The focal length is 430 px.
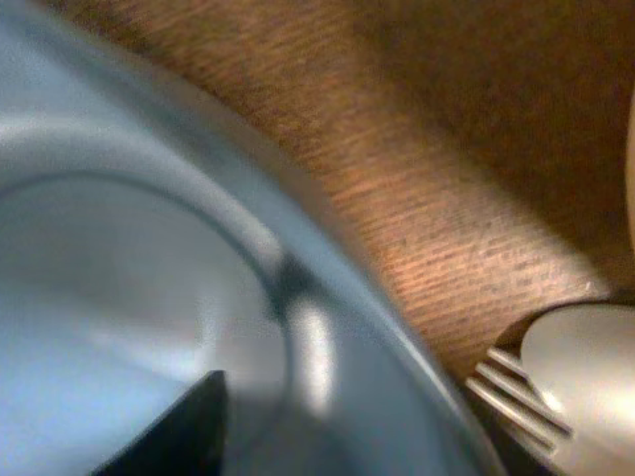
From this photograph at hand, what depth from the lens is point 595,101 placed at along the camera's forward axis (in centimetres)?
8.4

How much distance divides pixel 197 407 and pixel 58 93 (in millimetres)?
69

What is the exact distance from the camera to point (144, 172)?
9.2cm

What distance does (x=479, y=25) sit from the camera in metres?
0.081

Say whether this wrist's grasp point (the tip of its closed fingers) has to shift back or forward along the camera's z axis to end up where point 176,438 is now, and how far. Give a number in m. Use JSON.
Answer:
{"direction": "back", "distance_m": 0.030}

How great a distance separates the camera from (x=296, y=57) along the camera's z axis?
87mm

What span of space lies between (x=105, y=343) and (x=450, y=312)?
3.52 inches

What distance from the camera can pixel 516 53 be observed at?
0.082 metres

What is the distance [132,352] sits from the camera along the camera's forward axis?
0.370 ft

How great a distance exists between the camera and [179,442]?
6.5cm

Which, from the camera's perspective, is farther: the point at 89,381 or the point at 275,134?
the point at 89,381

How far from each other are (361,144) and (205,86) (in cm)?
3.5

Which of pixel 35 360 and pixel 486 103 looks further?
pixel 35 360

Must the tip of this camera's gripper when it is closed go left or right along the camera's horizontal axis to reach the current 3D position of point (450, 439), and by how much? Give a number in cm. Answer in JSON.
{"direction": "right", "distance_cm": 2.4}

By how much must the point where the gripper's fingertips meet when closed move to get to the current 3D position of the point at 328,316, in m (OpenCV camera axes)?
(0.003, -0.016, 0.007)

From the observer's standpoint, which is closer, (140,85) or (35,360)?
(140,85)

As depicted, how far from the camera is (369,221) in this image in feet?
0.321

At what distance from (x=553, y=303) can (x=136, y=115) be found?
0.103 m

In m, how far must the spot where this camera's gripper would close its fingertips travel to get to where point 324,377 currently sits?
0.010

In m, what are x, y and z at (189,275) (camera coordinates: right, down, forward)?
(-0.031, 0.009, 0.103)

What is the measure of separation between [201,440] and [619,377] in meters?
0.098

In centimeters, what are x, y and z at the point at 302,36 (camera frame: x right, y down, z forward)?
(-0.3, -4.0, 8.5)

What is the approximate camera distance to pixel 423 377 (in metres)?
0.100

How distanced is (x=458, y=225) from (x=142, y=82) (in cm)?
7.4

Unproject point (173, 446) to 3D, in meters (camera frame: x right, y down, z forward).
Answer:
(-0.021, 0.031, 0.063)
